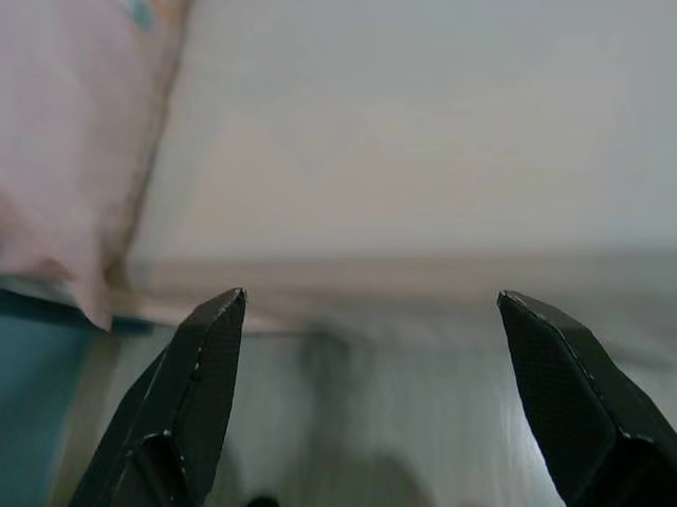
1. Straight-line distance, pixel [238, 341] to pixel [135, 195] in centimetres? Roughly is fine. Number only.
28
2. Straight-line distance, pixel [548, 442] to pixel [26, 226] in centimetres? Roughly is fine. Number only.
33
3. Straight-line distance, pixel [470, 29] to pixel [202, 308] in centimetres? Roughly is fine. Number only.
29
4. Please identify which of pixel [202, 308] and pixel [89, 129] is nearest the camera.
pixel [202, 308]
